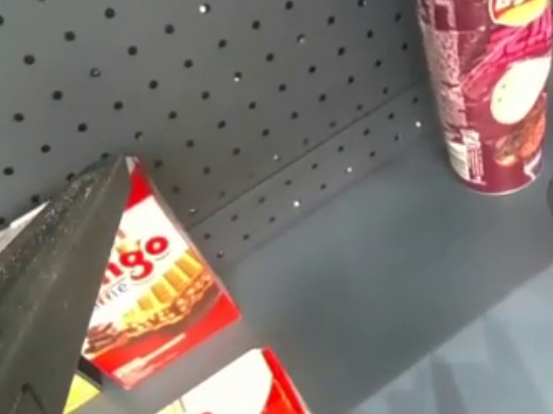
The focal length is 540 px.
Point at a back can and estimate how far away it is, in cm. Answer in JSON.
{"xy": [486, 47], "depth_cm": 31.2}
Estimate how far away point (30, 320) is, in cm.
8.1
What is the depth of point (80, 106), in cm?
31.1
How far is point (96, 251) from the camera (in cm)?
10.9
